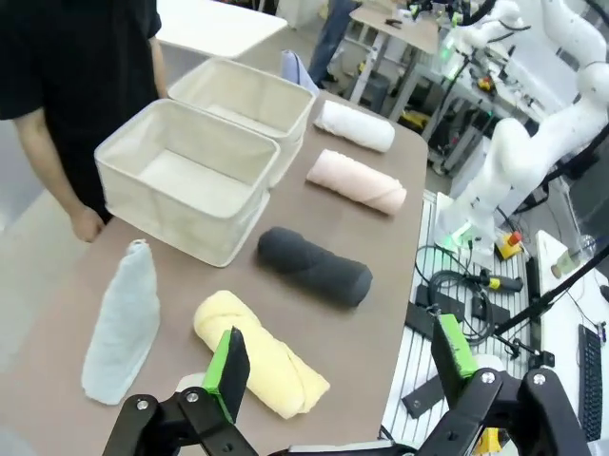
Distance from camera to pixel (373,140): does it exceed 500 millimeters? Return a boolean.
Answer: True
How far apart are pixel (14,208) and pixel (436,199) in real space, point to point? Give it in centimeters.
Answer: About 206 centimeters apart.
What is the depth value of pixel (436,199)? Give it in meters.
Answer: Maybe 1.12 meters.
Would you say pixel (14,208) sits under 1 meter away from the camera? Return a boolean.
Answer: False
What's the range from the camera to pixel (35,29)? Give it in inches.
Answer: Roughly 15 inches from the viewpoint.
